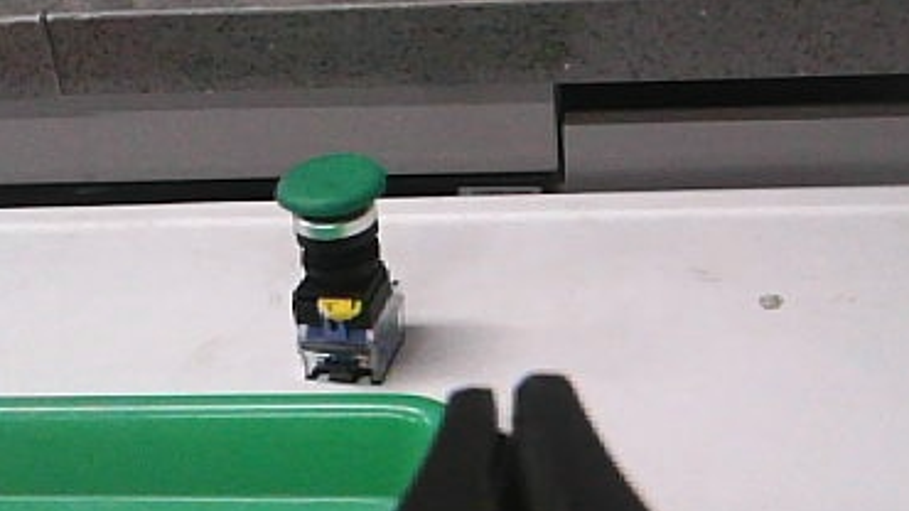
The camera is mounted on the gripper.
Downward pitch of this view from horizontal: 31°
